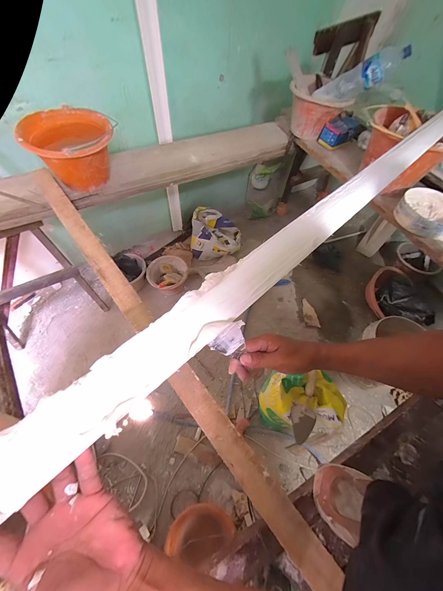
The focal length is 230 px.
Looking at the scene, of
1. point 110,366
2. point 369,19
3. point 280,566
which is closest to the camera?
point 110,366

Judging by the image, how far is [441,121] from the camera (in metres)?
0.756

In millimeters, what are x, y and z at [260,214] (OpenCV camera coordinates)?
(327, -676, 1954)

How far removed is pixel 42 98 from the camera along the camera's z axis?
994 millimetres

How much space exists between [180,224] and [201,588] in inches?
66.53

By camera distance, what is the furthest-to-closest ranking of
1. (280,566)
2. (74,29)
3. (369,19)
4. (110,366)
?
1. (369,19)
2. (74,29)
3. (280,566)
4. (110,366)

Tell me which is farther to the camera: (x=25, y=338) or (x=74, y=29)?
(x=25, y=338)

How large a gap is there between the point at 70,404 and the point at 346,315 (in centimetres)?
160.8

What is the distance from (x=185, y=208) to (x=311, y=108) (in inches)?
44.05

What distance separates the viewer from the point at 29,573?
21.1 cm

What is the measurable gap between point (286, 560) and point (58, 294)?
1.623 meters

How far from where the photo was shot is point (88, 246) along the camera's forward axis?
0.627 meters

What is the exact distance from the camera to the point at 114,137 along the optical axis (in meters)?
1.153

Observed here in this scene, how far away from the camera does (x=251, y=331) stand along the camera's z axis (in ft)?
4.718

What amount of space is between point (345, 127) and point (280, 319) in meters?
1.002

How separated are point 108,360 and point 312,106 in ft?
3.885

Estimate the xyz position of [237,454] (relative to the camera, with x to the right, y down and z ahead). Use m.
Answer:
(0.029, 0.291, 0.427)

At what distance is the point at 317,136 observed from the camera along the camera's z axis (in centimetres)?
104.6

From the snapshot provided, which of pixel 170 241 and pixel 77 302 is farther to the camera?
pixel 170 241

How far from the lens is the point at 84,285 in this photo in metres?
1.286

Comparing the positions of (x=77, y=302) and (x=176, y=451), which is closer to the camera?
(x=176, y=451)

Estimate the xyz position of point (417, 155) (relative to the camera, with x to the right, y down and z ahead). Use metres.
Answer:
(0.542, -0.387, 0.643)

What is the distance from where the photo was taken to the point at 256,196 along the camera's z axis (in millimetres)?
1834
